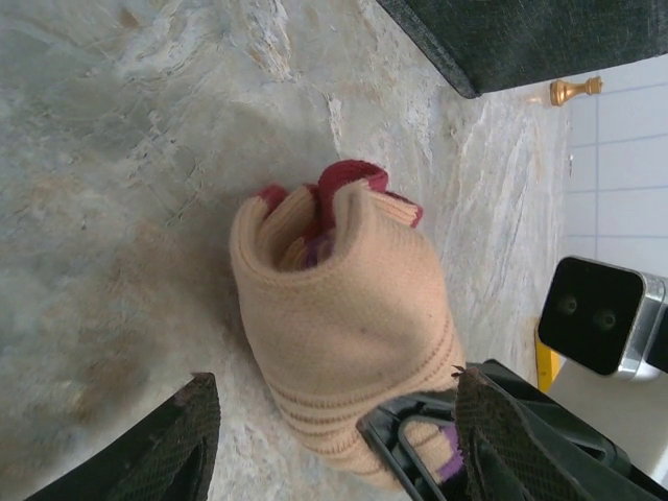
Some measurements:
For this image, determine the depth of the point at (185, 22). Report lengths in millimetres. Leave out the unit. -> 109
Estimate, in the real 3D scene, the distance from the point at (612, 138) to the marbled tabletop at (125, 158). Report lengths in millimetres. Leave out the unit. -> 687
which of the point at (612, 138) and the peach sock at (346, 303) does the camera see from farther away -> point at (612, 138)
Give the range difference of the point at (570, 260) relative to the point at (208, 26). Report lengths in millimetres. Leave out the unit. -> 60
Which is the far one, the marbled tabletop at (125, 158) or the point at (409, 404)? -> point at (409, 404)
What's the camera's distance to the point at (650, 252)? Report lengths in millimetres. Leave out the unit. -> 544
How far does the point at (650, 252) sit from the peach sock at (346, 303)? Report lengths in millimetres. Leave out the unit. -> 618
is the point at (280, 447) closer than 300 mm to the camera
True or false? -> True.
